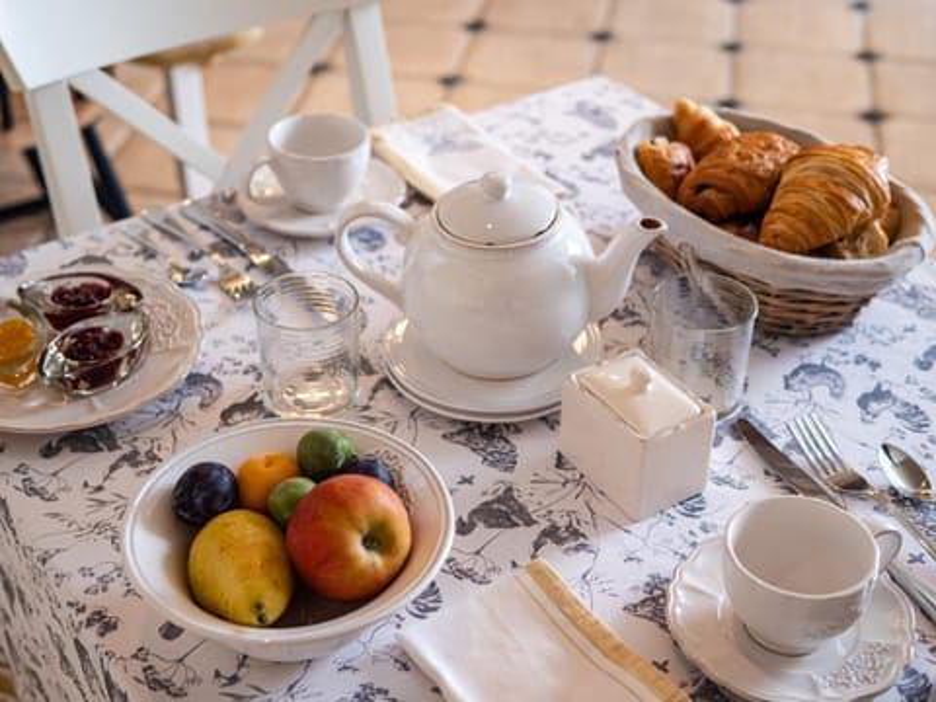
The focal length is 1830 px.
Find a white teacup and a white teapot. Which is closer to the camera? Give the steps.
White teacup: pixel (802, 570), depth ≈ 113.9 cm
White teapot: pixel (498, 273), depth ≈ 127.4 cm
Compare the depths: 113.9 < 127.4
Closer: white teacup
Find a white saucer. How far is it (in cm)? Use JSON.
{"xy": [478, 390], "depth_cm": 132.9}
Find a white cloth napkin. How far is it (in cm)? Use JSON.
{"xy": [445, 151], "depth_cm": 164.3}
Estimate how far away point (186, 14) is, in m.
1.663
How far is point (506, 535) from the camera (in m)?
1.220
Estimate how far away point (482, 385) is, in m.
1.335
